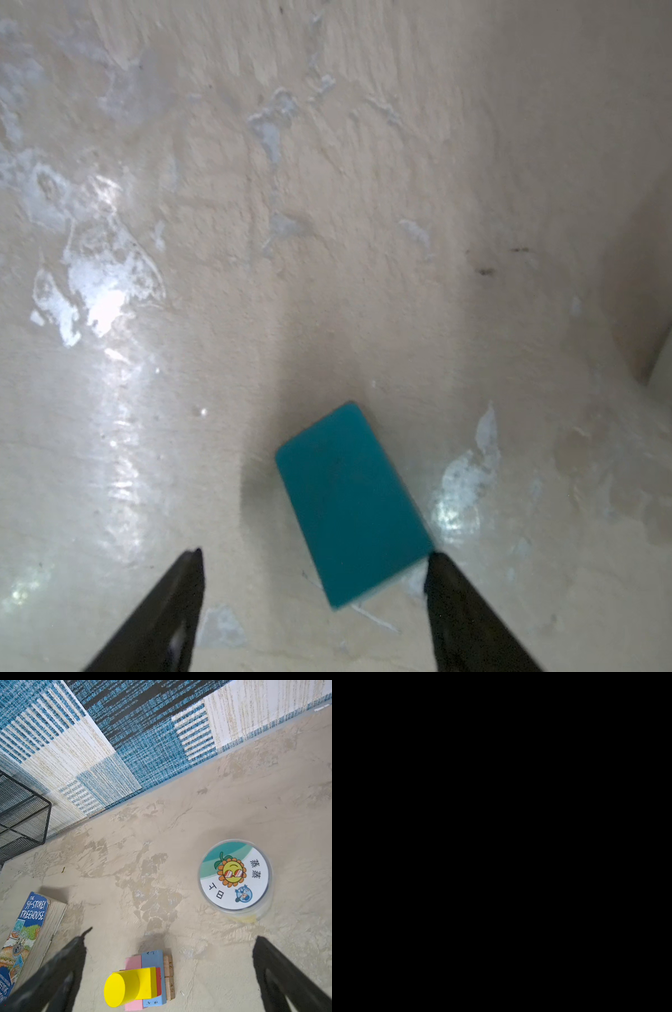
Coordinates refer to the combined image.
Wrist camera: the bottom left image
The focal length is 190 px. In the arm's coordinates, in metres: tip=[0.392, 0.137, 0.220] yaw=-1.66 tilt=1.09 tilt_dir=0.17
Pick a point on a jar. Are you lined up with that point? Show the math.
Jar: at (234, 875)
Where the gripper would land, going straight down: (235, 962)
Gap right in the image ≈ 0.028 m
Gap up in the image ≈ 0.076 m
Image right, in the arm's axes = (cos(yaw), sin(yaw)) = (cos(-1.66), sin(-1.66)) = (-0.089, -0.996)
Image up, in the arm's axes = (-sin(yaw), cos(yaw)) = (0.996, -0.089)
Move = gap right × image right + gap up × image up = 0.028 × (-0.089, -0.996) + 0.076 × (0.996, -0.089) = (0.073, -0.035) m
New position = tip + move = (0.392, 0.137) + (0.073, -0.035) = (0.465, 0.102) m
Length of the move = √(0.073² + (-0.035)²) = 0.081 m
Lined up (within 0.02 m)? 0.081 ≥ 0.02, so no
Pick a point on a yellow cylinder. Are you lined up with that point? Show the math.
Yellow cylinder: at (120, 989)
Where the gripper would land, going straight down: (235, 962)
Gap right in the image ≈ -0.115 m
Gap up in the image ≈ -0.023 m
Image right, in the arm's axes = (cos(yaw), sin(yaw)) = (cos(-1.66), sin(-1.66)) = (-0.089, -0.996)
Image up, in the arm's axes = (-sin(yaw), cos(yaw)) = (0.996, -0.089)
Move = gap right × image right + gap up × image up = -0.115 × (-0.089, -0.996) + (-0.023) × (0.996, -0.089) = (-0.013, 0.117) m
New position = tip + move = (0.392, 0.137) + (-0.013, 0.117) = (0.379, 0.254) m
Length of the move = √((-0.013)² + 0.117²) = 0.118 m
Lined up (within 0.02 m)? 0.118 ≥ 0.02, so no
